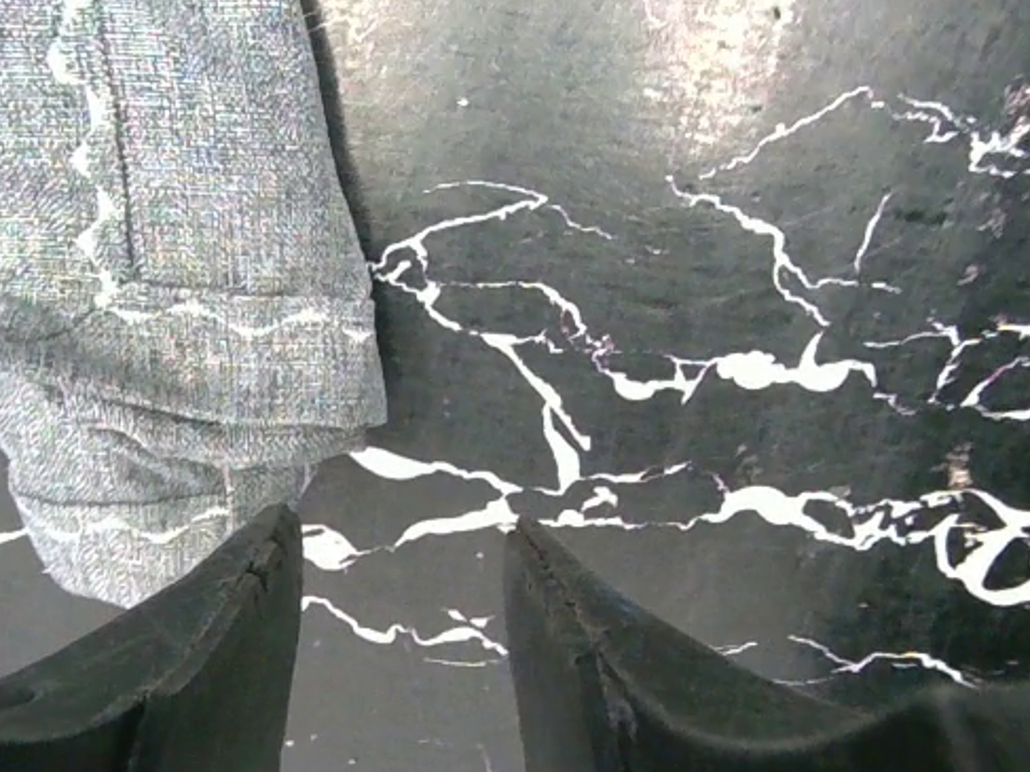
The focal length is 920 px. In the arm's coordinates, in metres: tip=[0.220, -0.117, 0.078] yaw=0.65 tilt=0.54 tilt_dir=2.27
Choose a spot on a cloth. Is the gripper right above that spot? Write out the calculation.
Cloth: at (77, 39)
Spot straight below the gripper: (411, 399)
Error right in the image ≈ -0.063 m
Error up in the image ≈ 0.077 m
Image right, in the arm's axes = (cos(yaw), sin(yaw)) = (cos(0.65), sin(0.65)) = (0.796, 0.605)
Image up, in the arm's axes = (-sin(yaw), cos(yaw)) = (-0.605, 0.796)
Move = error right × image right + error up × image up = -0.063 × (0.796, 0.605) + 0.077 × (-0.605, 0.796) = (-0.097, 0.023) m
New position = tip + move = (0.220, -0.117) + (-0.097, 0.023) = (0.123, -0.094) m
Length of the move = √((-0.097)² + 0.023²) = 0.100 m
Lined up (within 0.02 m)? 0.100 ≥ 0.02, so no
